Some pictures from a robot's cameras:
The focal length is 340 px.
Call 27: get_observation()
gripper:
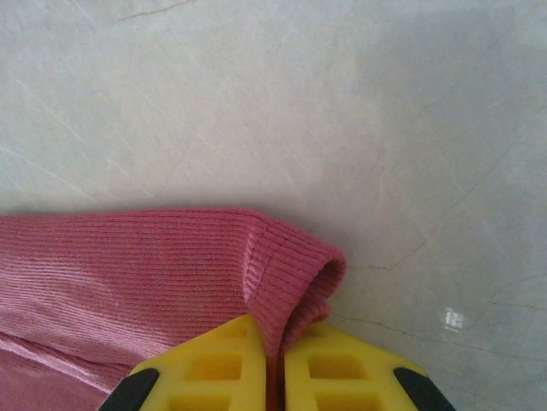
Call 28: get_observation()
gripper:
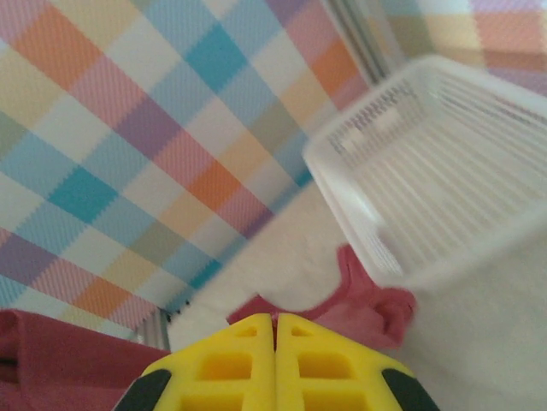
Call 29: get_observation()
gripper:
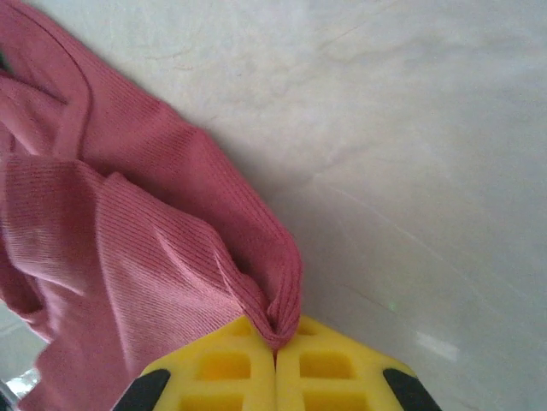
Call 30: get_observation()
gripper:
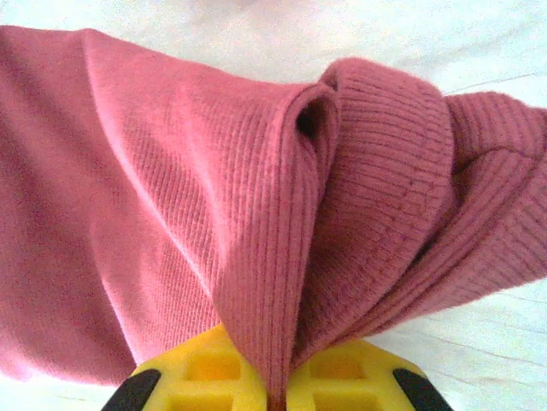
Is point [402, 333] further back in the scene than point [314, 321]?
yes
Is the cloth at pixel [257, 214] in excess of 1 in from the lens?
yes
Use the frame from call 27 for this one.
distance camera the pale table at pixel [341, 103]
2.9 in
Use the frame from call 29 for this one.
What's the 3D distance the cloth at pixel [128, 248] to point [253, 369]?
4.0 in
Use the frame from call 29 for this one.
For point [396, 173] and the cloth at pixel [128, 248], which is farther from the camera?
the cloth at pixel [128, 248]
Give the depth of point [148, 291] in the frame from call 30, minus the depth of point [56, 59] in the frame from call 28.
-15.0 in
